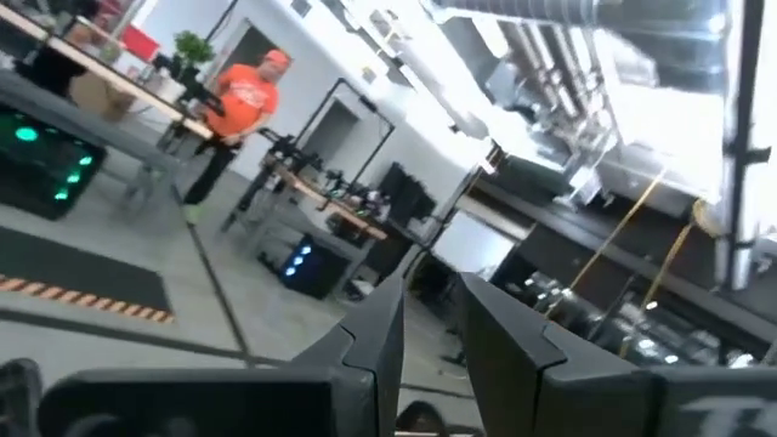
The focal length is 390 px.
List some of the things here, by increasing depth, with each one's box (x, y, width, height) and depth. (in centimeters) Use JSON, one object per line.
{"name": "black floor mat", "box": [0, 227, 171, 95], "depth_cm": 181.1}
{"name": "black computer tower", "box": [0, 104, 107, 116], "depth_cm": 216.3}
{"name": "red box", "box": [121, 25, 38, 37], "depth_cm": 244.3}
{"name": "green potted plant", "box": [171, 30, 44, 54], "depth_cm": 250.9}
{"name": "black computer tower", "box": [278, 235, 70, 65], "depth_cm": 358.8}
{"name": "white board", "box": [432, 211, 83, 68], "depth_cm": 477.6}
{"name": "black monitor", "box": [379, 161, 29, 44], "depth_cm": 482.2}
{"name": "black monitor", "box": [413, 186, 24, 34], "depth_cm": 491.5}

